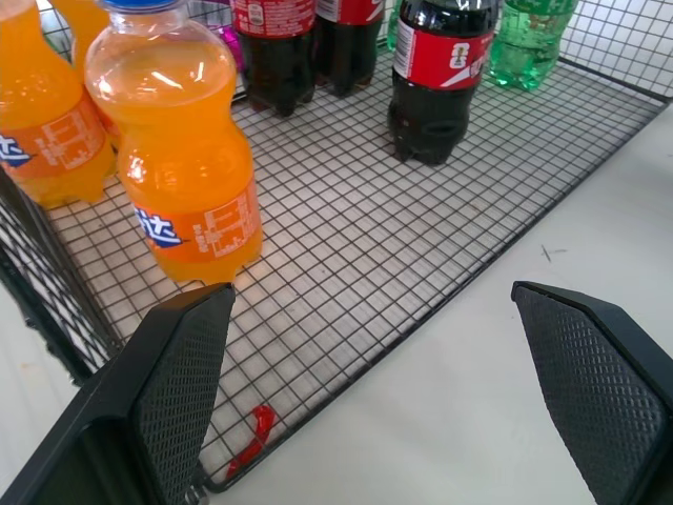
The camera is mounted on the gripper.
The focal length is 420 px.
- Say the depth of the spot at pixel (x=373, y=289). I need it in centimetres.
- I'd estimate 24.6 centimetres.
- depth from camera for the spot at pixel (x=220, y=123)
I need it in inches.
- Close to 7.0 inches.
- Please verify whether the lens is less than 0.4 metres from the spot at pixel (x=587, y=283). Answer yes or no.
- Yes
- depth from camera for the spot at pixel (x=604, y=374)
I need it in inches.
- Depth: 2.8 inches.
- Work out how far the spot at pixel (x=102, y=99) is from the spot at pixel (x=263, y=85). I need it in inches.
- 7.3 inches
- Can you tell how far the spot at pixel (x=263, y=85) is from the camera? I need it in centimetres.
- I'd estimate 32.1 centimetres.
